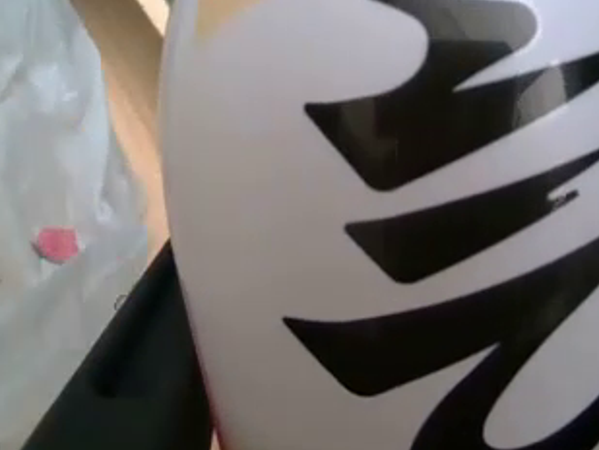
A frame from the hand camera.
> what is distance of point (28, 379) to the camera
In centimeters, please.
That's 19.7 cm.
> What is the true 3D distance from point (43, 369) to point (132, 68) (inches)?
The distance is about 18.9 in.
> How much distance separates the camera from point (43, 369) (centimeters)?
Maybe 20.4 cm.
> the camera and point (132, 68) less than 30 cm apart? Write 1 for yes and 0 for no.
0
